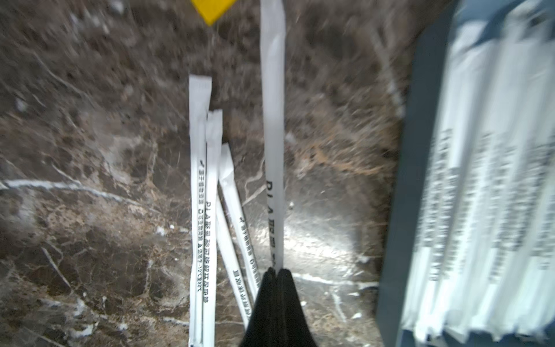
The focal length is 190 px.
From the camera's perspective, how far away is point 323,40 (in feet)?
0.459

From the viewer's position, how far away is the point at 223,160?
0.500 ft

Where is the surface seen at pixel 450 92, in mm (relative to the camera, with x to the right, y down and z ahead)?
(125, -50, 136)

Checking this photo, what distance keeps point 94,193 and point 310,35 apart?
0.206m

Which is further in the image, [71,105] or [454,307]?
[454,307]

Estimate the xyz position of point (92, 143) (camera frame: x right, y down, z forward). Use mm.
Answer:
(-141, -18, 153)

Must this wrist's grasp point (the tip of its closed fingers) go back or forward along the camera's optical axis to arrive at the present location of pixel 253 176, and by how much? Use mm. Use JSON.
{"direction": "forward", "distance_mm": 63}

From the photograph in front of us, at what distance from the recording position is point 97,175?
6.20 inches

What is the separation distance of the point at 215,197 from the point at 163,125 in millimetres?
66

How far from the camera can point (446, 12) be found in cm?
11.2

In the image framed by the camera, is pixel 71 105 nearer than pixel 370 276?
Yes

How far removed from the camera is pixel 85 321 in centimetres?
18.5

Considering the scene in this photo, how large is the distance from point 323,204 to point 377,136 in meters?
0.066

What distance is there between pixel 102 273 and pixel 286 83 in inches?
8.76

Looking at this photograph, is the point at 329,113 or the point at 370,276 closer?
the point at 329,113

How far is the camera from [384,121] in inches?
5.92

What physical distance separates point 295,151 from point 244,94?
0.056m

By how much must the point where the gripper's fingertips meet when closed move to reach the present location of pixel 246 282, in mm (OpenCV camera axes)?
(-24, 47, 82)

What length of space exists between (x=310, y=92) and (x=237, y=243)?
13.1 cm

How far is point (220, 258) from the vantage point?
6.79 inches

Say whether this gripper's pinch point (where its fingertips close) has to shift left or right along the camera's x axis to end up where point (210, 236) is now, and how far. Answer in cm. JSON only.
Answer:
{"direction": "left", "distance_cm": 5.1}

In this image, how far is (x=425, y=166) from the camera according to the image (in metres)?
0.124

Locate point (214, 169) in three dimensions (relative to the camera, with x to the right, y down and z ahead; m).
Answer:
(-0.045, 0.001, 0.150)

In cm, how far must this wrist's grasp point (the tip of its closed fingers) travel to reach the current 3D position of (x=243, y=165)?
8.4

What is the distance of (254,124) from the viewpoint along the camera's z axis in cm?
15.0
